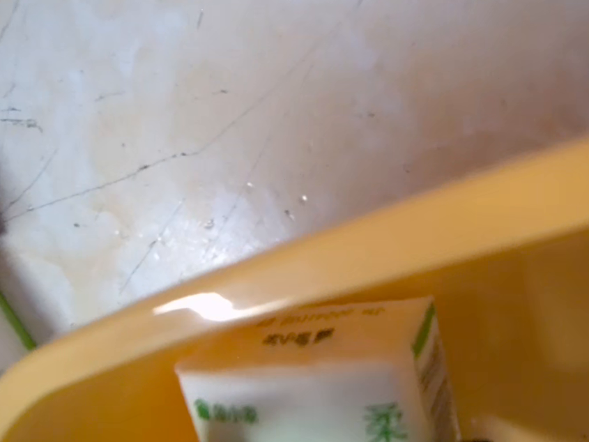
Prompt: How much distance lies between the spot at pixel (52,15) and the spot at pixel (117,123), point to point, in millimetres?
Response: I'd say 34 mm.

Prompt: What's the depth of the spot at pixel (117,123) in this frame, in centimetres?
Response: Maybe 13.4 cm.

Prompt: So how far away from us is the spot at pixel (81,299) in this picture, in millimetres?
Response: The camera is 156 mm from the spot at pixel (81,299).

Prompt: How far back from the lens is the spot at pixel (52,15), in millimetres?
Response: Close to 135 mm.

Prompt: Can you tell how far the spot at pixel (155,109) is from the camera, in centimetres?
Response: The spot at pixel (155,109) sits about 12.8 cm away.

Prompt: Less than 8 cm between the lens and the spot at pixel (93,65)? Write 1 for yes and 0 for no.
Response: 0

